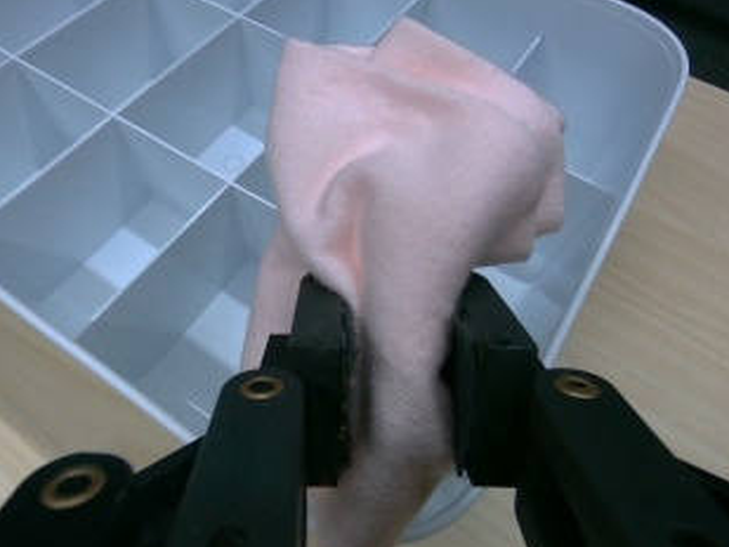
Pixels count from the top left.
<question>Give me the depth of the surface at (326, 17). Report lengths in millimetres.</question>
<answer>Depth: 303 millimetres.</answer>
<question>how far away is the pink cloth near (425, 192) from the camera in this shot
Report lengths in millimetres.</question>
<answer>I'd say 80 millimetres.</answer>
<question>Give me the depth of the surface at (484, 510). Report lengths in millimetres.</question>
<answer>About 194 millimetres from the camera.</answer>
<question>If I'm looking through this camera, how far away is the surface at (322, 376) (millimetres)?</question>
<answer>The depth is 72 millimetres.</answer>
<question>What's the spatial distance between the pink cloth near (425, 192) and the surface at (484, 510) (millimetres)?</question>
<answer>Close to 157 millimetres.</answer>
